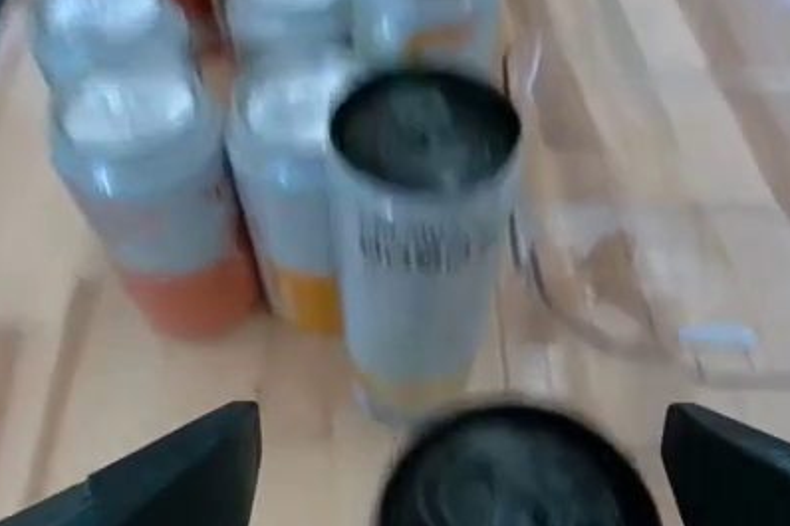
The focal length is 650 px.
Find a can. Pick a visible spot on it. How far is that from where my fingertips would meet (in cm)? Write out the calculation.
Where the fingertips would meet: pixel (464, 432), depth ≈ 10.9 cm
Can: pixel (425, 126), depth ≈ 17.6 cm
Ahead = object depth - fingertip depth = 17.6 - 10.9 = 6.7 cm
Right of the fingertips ≈ -0.4 cm
Down from the fingertips ≈ -7.2 cm
Total distance = √(ahead² + right² + down²) = √(6.7² + (-0.4)² + (-7.2)²) = 9.8 cm
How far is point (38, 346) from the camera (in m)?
0.311
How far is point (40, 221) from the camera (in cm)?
35.2
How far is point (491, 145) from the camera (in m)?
0.173
